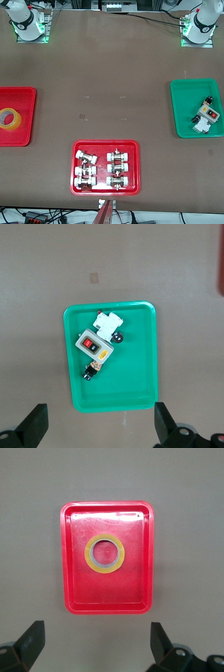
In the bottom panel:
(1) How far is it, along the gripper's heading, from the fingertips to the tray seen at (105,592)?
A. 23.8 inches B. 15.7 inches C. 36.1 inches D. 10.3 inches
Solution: B
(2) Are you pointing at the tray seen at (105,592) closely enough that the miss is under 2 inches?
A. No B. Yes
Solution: A
